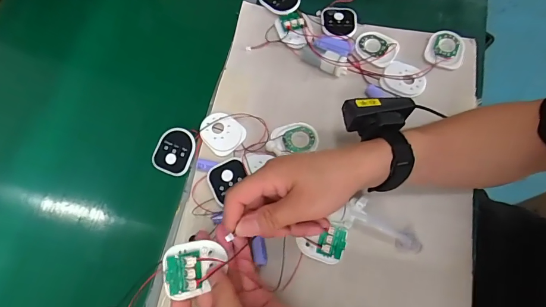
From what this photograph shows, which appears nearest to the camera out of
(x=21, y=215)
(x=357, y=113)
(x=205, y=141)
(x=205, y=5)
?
(x=357, y=113)

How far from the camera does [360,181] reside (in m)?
0.328

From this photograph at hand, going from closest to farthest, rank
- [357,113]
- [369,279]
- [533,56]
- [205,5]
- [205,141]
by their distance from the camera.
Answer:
[357,113] → [369,279] → [205,141] → [205,5] → [533,56]

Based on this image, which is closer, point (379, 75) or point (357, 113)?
point (357, 113)

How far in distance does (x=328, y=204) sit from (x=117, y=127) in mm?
769

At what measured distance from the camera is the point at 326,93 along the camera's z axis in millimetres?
489

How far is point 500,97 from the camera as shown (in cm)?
154.7

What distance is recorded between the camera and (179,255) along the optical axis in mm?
315

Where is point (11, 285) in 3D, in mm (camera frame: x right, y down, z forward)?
(-394, 199, 545)

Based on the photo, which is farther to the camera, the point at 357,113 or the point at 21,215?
the point at 21,215

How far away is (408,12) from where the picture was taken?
0.530m

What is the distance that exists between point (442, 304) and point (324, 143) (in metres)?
0.225

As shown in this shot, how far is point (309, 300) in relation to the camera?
39.3 centimetres

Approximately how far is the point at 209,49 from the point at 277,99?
1.749 feet

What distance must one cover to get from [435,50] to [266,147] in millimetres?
273

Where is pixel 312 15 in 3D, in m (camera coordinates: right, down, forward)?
(0.058, -0.202, 0.531)

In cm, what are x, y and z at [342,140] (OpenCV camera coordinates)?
(9.0, -1.6, 46.7)

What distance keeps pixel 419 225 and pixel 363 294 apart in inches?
3.99

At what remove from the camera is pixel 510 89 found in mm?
1537

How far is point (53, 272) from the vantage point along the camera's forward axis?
58.0 cm

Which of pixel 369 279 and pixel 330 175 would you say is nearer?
pixel 330 175

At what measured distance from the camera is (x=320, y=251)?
0.401 m

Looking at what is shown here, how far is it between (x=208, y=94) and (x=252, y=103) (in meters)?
0.548
